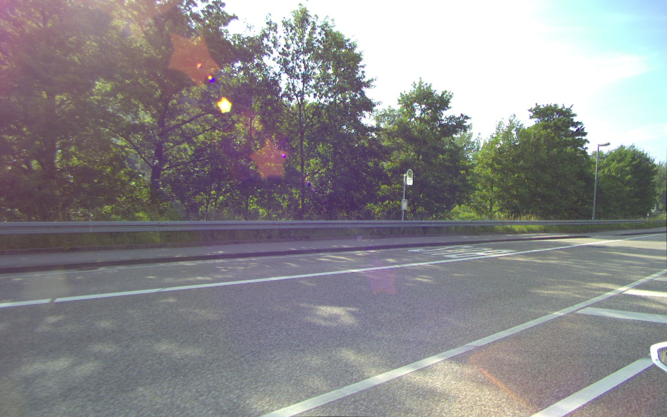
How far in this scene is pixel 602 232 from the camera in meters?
25.6

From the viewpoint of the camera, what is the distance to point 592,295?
251 inches

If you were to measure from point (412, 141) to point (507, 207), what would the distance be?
11351mm

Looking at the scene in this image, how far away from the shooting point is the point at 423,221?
58.2 ft

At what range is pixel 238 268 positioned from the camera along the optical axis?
339 inches

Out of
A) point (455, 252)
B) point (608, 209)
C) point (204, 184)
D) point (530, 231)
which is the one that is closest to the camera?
point (455, 252)

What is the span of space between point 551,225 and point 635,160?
38361mm

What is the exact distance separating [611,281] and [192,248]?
36.4 ft

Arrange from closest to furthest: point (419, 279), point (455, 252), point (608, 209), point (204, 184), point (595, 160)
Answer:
1. point (419, 279)
2. point (455, 252)
3. point (204, 184)
4. point (608, 209)
5. point (595, 160)

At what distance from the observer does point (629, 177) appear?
43958 mm

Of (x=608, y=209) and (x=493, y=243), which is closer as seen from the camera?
(x=493, y=243)

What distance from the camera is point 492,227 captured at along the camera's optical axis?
20.7m

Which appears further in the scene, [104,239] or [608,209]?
[608,209]

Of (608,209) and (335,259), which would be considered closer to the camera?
(335,259)

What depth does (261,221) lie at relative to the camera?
1300 cm

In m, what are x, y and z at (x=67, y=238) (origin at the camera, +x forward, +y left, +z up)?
(9.78, 7.66, -0.76)

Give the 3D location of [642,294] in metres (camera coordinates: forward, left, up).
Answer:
(6.56, -5.88, -1.54)

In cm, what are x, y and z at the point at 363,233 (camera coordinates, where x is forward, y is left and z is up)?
(1563, -125, -98)

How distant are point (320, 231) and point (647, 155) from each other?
56.9 m

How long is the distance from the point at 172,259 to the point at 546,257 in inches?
470

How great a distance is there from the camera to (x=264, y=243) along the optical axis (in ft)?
40.5

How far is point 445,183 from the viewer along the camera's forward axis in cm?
1968

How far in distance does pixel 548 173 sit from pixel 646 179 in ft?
115
